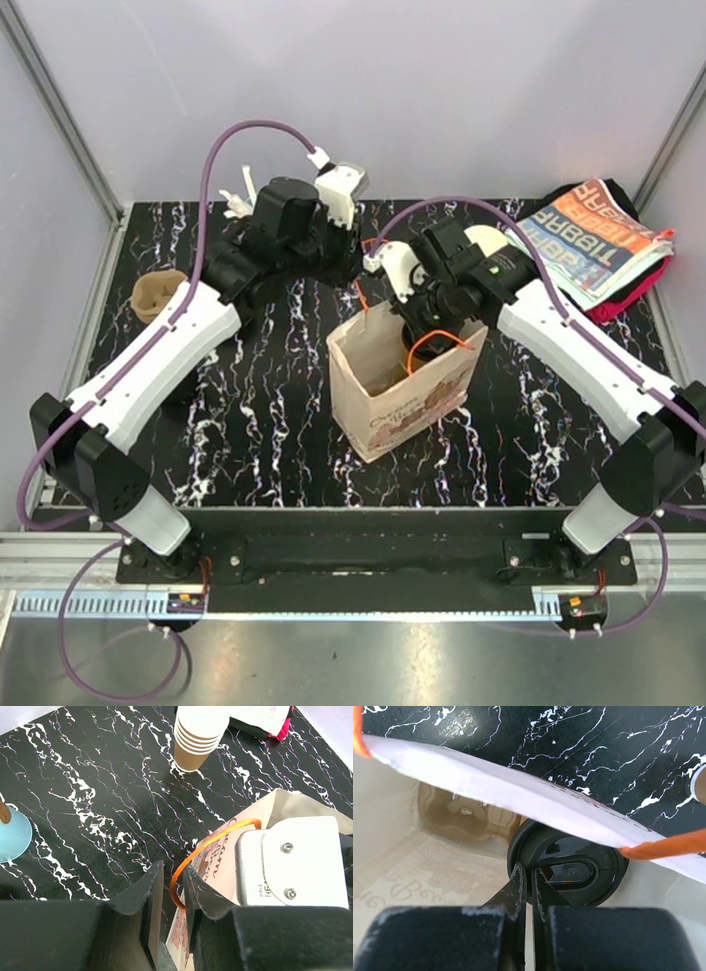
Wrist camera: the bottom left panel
The approach-axis offset between the TCP and the light-blue cup at column 11, row 838 is 5.8in.
To center on the light-blue cup at column 11, row 838, the arm must translate left.
